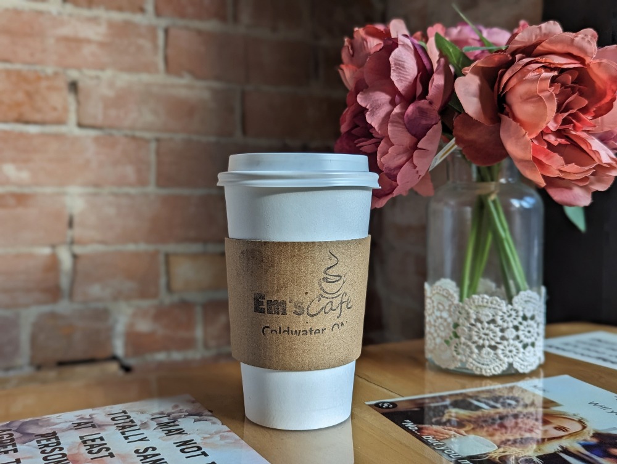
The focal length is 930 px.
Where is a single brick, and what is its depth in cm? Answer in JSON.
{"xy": [157, 106], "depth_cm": 93.0}
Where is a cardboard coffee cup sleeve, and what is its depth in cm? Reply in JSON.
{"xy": [297, 302], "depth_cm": 53.1}
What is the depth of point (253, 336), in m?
0.542
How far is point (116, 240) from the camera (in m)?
0.922
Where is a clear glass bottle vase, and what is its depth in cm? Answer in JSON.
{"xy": [484, 271], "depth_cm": 67.2}
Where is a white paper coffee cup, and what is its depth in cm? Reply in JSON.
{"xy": [297, 217], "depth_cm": 52.8}
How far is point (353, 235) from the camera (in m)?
0.547
